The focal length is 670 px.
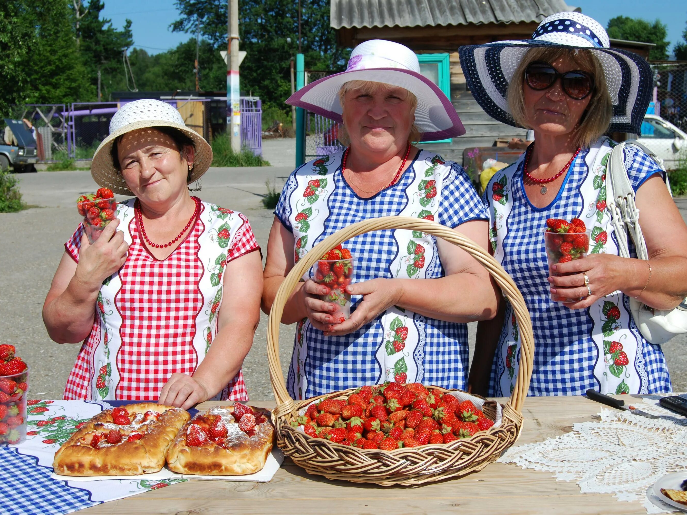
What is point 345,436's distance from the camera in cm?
168

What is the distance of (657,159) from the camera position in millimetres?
2305

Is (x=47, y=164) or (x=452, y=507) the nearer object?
(x=452, y=507)

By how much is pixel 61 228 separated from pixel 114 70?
58.3m

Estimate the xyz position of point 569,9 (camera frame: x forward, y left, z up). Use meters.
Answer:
(10.27, -3.50, 3.85)

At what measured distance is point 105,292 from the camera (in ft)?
7.82

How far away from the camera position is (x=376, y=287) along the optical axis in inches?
82.3

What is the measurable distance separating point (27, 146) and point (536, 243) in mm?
24655

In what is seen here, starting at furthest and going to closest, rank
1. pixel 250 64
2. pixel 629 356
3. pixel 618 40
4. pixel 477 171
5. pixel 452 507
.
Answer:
pixel 250 64 > pixel 477 171 > pixel 618 40 > pixel 629 356 > pixel 452 507

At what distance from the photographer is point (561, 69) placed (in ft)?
7.74

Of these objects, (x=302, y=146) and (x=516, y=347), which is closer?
(x=516, y=347)

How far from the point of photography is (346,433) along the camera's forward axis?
1.69 m

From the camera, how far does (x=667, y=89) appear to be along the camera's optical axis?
1838cm

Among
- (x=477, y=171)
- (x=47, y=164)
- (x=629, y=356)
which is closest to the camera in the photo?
(x=629, y=356)

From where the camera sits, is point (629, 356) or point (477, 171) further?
point (477, 171)

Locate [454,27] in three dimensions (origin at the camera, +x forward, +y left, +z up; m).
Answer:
(9.56, -1.59, 3.31)

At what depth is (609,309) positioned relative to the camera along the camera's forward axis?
2.29 meters

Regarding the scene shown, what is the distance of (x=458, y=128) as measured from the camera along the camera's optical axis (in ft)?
8.99

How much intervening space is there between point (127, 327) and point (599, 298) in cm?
163

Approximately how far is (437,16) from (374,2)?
0.96 meters

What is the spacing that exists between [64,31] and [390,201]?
1839 inches

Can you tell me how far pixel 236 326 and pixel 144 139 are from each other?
762mm

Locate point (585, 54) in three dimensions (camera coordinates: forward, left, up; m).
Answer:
(2.36, -0.86, 0.72)
